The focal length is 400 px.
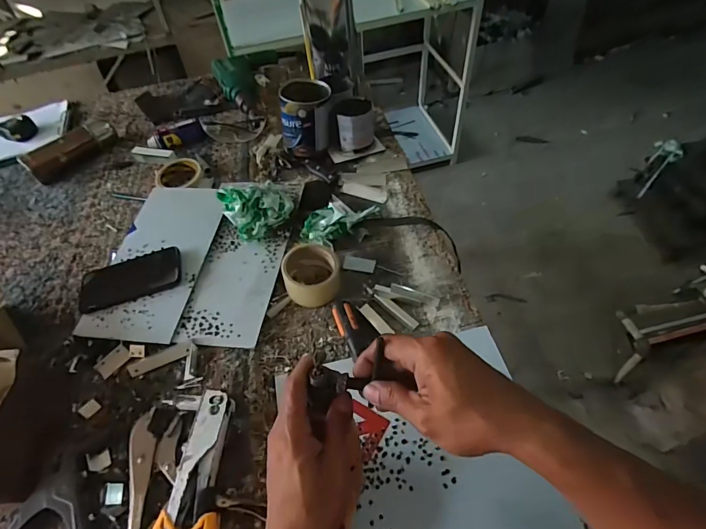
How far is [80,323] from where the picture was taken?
612 mm

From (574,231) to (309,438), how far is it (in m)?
1.990

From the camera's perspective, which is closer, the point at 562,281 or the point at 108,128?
the point at 108,128

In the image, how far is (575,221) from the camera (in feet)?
6.449

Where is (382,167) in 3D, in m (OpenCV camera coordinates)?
(0.059, -0.196, 0.809)

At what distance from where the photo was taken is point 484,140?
7.700 feet

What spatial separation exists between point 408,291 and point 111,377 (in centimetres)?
45.0

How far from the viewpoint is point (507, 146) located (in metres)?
2.299

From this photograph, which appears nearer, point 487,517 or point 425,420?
point 425,420

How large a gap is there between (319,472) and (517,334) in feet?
5.001

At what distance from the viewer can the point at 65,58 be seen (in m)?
1.801

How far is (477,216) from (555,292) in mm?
568

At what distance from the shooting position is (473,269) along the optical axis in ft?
6.474

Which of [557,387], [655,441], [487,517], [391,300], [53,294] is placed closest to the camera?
[487,517]

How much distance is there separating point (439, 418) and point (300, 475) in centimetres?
11.3

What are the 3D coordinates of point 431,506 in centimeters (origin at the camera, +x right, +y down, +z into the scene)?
(8.5, 26.4, 44.1)

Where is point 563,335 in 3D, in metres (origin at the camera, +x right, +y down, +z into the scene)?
(0.848, 0.286, 1.654)

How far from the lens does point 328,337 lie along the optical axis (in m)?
0.583

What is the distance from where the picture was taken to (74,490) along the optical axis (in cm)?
45.4

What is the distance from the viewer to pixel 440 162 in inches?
87.83

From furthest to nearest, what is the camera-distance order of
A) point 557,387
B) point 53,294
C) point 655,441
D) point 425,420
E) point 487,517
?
point 557,387
point 655,441
point 53,294
point 487,517
point 425,420

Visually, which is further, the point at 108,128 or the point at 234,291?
the point at 108,128

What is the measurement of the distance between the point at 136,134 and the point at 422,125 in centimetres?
161.2
